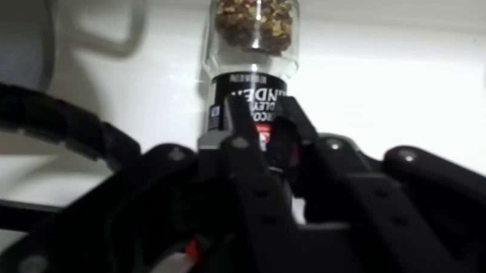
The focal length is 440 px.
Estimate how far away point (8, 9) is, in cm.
14.3
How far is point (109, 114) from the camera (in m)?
0.24
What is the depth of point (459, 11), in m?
0.21
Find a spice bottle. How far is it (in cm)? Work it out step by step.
Pixel: (250, 52)
Edge pixels: (204, 51), (298, 62)
Apparent size = sqrt((298 - 204)^2 + (62 - 51)^2) = 95 px
Physical size: about 4.0 cm
Depth = focal length * physical size / apparent size = 440 * 4.0 / 95 = 18.5 cm
